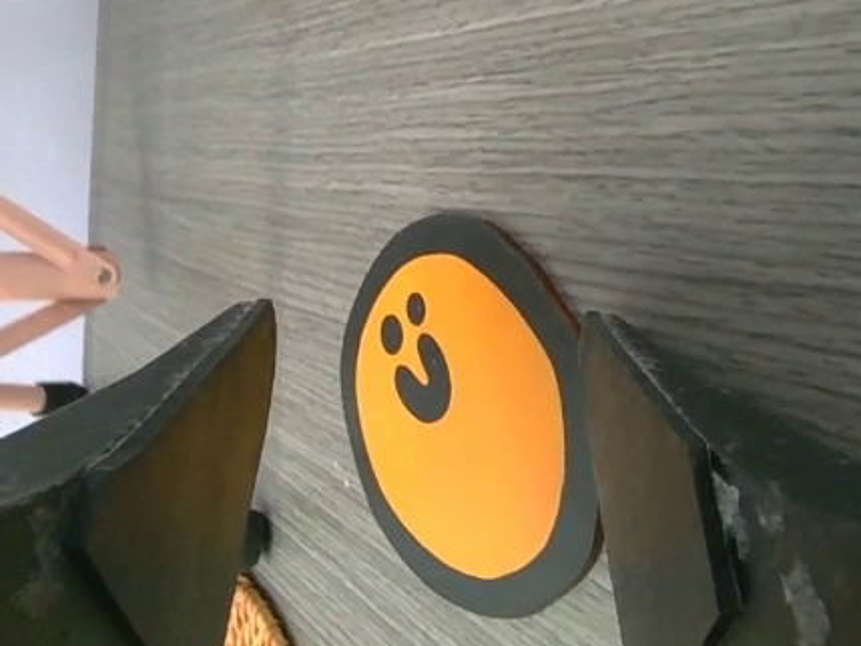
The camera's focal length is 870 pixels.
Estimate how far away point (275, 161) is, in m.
0.264
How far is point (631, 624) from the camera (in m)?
0.112
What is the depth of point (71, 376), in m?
0.465
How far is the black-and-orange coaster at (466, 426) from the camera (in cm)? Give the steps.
Actual size ≈ 8.4 cm
Edge pixels: (443, 214), (488, 615)
Apparent size = √((488 − 443)² + (615 − 214)²) = 404 px
Depth = focal length × actual size ÷ apparent size = 870 × 8.4 ÷ 404 = 18.1 cm
